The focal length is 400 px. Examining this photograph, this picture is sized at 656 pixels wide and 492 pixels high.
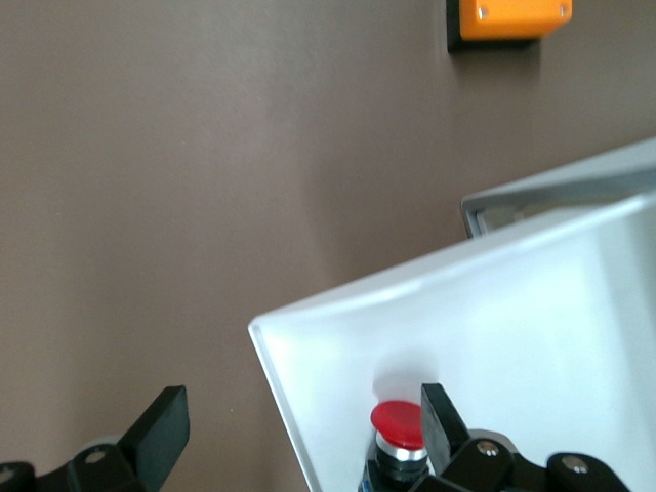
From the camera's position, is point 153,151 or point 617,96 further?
point 617,96

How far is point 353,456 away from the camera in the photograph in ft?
0.768

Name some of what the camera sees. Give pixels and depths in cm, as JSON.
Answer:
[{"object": "red button", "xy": [400, 425], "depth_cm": 20.9}]

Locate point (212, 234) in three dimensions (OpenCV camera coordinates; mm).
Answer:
(-110, -13, 369)

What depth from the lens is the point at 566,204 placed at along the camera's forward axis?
0.225 m

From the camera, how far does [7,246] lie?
35.8 centimetres

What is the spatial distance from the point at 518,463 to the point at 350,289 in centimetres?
14.2

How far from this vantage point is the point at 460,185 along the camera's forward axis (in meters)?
0.380

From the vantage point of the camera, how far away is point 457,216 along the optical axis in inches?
15.10

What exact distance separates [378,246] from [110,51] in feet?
0.979

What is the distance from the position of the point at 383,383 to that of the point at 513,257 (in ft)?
0.346

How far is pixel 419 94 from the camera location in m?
0.369

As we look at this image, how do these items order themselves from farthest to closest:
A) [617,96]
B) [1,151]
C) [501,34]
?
[617,96]
[1,151]
[501,34]

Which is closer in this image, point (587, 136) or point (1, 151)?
point (1, 151)

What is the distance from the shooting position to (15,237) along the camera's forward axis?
358mm

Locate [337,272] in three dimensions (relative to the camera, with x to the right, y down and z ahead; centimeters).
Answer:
(0.7, 2.3, 38.1)

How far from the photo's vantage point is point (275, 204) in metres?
0.371

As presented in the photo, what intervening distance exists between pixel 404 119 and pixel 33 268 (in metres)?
0.370
